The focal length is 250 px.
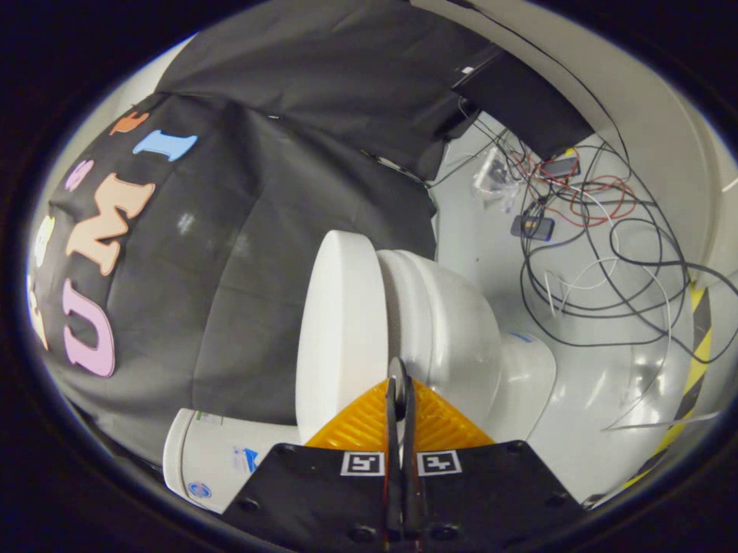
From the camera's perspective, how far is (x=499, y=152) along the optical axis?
607 millimetres

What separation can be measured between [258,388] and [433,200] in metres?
1.00

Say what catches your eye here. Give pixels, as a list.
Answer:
- lid (339, 330)
- toilet (443, 330)
- tank (213, 457)

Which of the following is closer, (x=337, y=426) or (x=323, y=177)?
(x=337, y=426)

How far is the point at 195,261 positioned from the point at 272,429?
548mm

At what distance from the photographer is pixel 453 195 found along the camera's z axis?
32.79 inches

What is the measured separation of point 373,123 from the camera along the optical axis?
82.8cm

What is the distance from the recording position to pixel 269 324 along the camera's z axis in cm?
66.9

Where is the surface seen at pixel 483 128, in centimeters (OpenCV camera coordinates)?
(40.8, -65.8, 72.4)

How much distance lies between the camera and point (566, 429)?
0.22 m

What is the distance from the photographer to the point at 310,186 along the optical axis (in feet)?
2.67

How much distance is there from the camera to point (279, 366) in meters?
0.65

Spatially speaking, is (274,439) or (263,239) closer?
(274,439)

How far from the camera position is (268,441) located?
0.37m

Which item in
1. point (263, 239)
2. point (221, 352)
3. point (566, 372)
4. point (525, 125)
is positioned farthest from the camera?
point (263, 239)

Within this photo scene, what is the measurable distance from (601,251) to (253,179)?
98.0 cm

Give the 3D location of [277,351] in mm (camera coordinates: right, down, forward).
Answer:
(-265, 239, 656)

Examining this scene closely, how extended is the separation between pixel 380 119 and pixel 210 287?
0.91 meters
